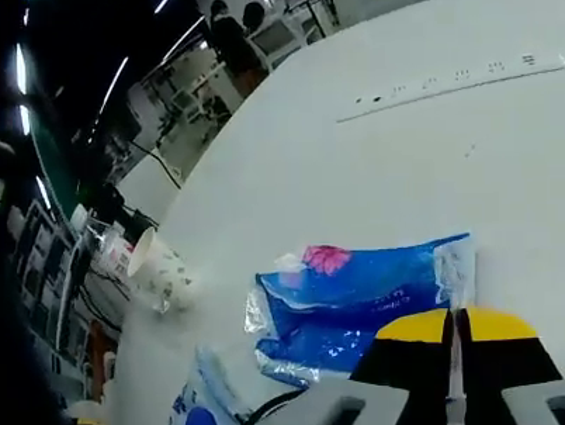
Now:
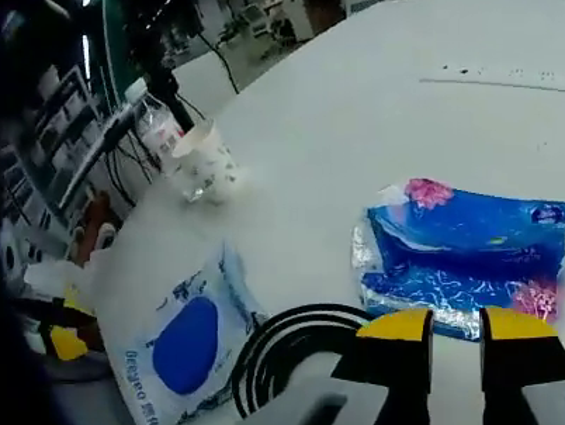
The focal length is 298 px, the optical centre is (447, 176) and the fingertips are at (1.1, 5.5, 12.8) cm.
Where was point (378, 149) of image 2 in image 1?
[312, 208]
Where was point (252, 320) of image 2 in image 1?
[237, 420]
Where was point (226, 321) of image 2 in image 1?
out of view
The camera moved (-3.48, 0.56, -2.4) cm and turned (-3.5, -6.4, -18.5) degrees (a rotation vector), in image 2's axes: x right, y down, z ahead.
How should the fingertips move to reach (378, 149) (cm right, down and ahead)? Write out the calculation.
In image 1: (312, 208)
Lens distortion: too large to triangulate
Estimated depth ≈ 31.5 cm
Right of the camera = (x - centre x) · depth / focal length = (378 - 447) · 31.5 / 298 = -7.3 cm
Down from the camera = (y - centre y) · depth / focal length = (149 - 176) · 31.5 / 298 = -2.9 cm
From the fingertips = (right, down, depth) - fingertips = (-7.3, -2.9, 31.5) - (1.1, 5.5, 12.8) = (-8.4, -8.4, 18.7) cm
Between the fingers? no
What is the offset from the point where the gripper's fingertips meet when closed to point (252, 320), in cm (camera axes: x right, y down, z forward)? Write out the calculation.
In image 1: (237, 420)
Lens distortion: too large to triangulate
Estimated depth ≈ 17.0 cm
Right of the camera ≈ -14.8 cm
Down from the camera ≈ 10.9 cm
From the fingertips = (right, down, depth) - fingertips = (-14.8, 10.9, 17.0) - (1.1, 5.5, 12.8) = (-15.9, 5.4, 4.2) cm
Between the fingers? no
